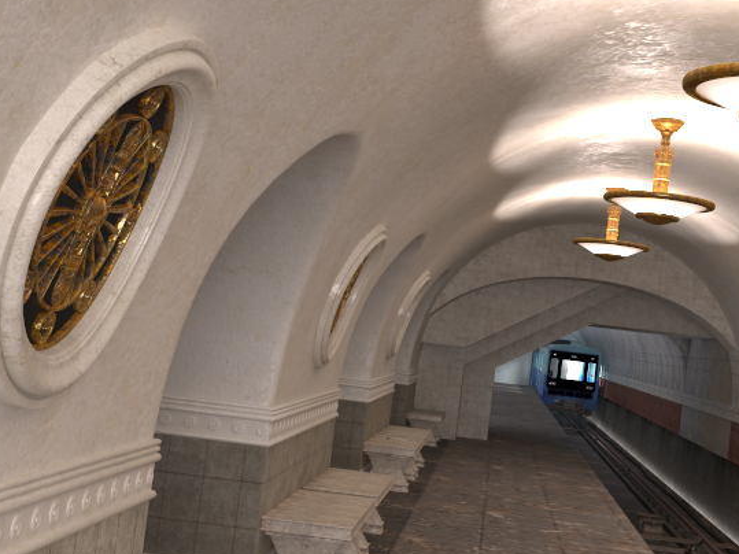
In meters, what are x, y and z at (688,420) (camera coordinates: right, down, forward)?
(6.76, 3.04, 25.33)

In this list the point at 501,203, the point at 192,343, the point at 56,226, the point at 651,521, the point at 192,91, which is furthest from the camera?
the point at 651,521

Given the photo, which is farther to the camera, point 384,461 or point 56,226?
point 384,461

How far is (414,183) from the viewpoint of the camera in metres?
9.50

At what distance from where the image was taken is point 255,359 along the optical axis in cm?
810

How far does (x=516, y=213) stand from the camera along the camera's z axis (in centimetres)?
1693

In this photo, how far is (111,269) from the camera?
4.18 m

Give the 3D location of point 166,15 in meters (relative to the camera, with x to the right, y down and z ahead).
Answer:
(-0.57, -0.74, 3.51)

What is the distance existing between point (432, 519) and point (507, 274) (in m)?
8.77

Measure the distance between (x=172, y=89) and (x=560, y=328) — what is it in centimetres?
1941

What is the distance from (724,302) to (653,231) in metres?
1.80

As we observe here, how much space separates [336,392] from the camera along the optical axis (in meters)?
11.2

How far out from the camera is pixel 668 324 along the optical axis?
2251cm

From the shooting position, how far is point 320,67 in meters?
5.15

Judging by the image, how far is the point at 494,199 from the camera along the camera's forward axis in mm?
14177

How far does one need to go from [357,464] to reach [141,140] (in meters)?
10.4

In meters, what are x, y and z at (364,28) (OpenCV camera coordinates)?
(-0.02, -1.06, 5.17)

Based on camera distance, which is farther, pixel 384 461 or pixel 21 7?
pixel 384 461

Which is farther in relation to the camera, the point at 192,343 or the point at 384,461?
the point at 384,461

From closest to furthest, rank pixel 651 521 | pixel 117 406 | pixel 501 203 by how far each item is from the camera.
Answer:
pixel 117 406, pixel 501 203, pixel 651 521

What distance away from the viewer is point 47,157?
126 inches

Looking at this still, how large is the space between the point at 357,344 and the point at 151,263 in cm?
982

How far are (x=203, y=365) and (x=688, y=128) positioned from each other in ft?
17.5
